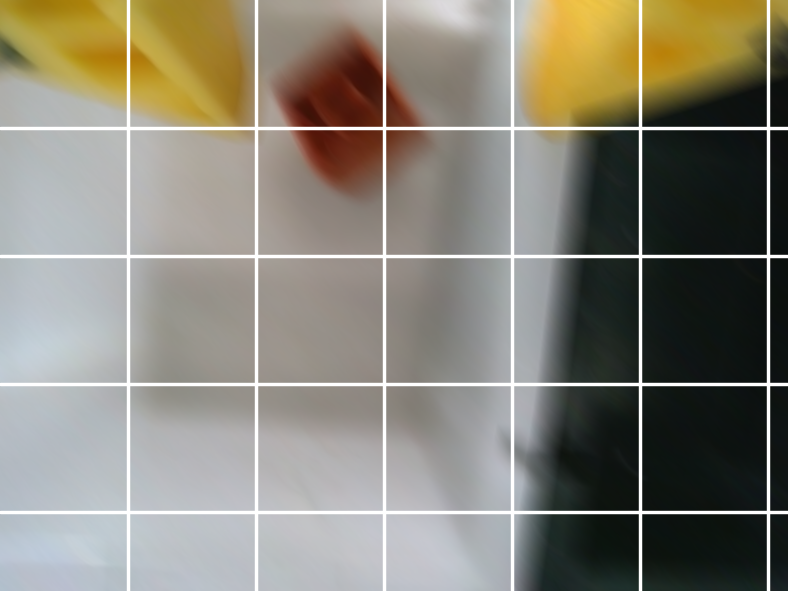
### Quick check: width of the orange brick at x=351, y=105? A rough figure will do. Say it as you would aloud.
thirty-four millimetres

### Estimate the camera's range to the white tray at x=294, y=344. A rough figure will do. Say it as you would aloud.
one hundred sixty-seven millimetres

